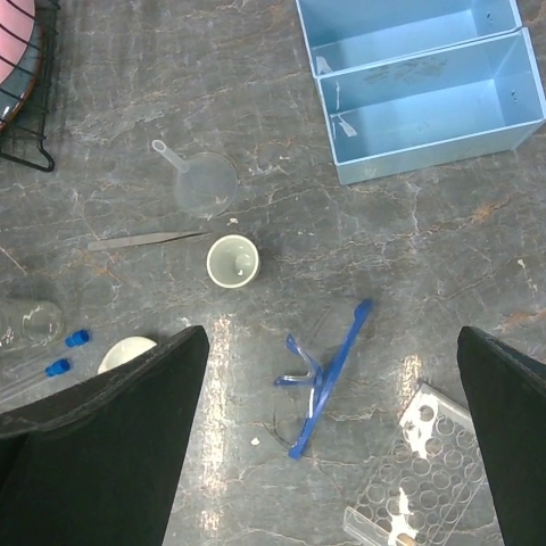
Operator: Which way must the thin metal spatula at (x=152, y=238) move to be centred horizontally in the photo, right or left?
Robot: Right.
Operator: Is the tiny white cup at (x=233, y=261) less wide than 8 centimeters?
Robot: Yes.
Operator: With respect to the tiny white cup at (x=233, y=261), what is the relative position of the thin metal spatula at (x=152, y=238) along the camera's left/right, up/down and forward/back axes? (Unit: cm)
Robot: 8.2 centimeters to the left, then 2.2 centimeters up, then 2.2 centimeters forward.
